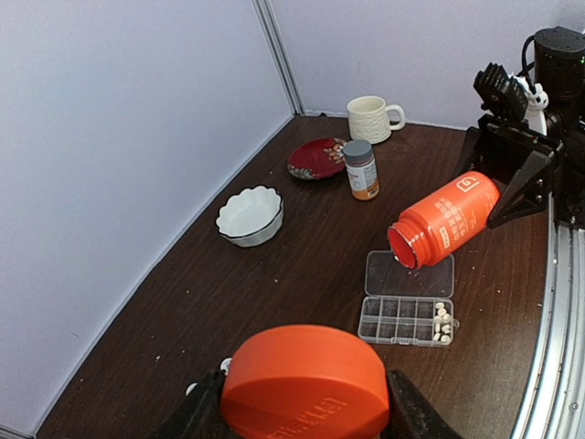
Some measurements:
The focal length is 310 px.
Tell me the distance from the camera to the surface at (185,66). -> Depth: 23.8 inches.
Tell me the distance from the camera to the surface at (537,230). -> Depth: 16.3 inches.
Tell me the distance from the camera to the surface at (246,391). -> Depth: 2.8 inches.
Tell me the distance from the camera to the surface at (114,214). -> Depth: 21.8 inches.
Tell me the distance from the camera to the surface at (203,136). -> Depth: 27.5 inches.
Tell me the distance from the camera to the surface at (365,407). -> Depth: 2.8 inches.
